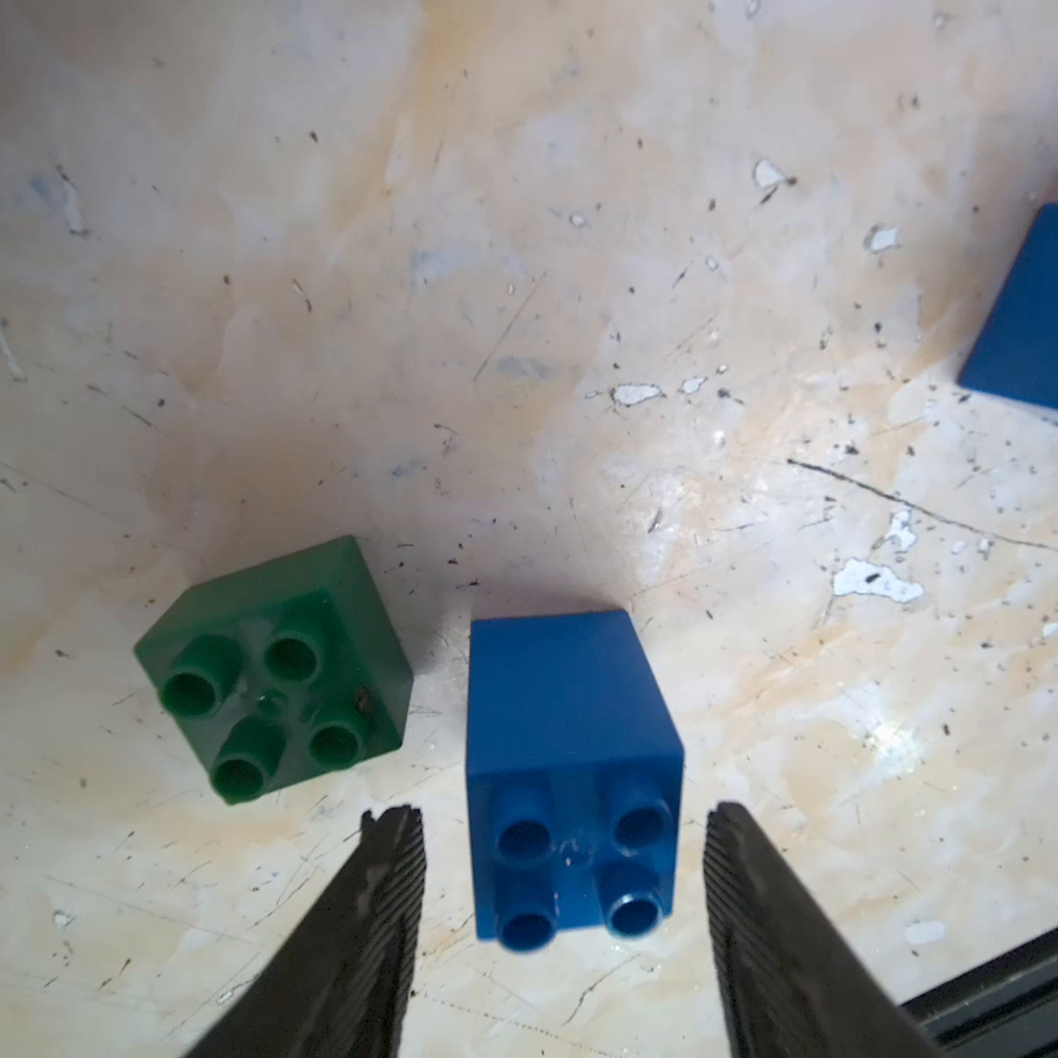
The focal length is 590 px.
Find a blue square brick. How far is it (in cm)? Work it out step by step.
Position in the image: (575, 733)
Opposite edges: (466, 788), (682, 774)
Size in the image = √((682 - 466)² + (788 - 774)²) = 216 px
Physical size ≈ 3.1 cm
Distance = focal length × physical size / size in the image = 590 × 3.1 / 216 = 8.5 cm
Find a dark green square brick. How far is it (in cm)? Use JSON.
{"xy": [275, 668], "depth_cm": 9.1}
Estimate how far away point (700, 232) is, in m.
0.099
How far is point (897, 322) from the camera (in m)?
0.108
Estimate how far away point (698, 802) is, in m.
0.140
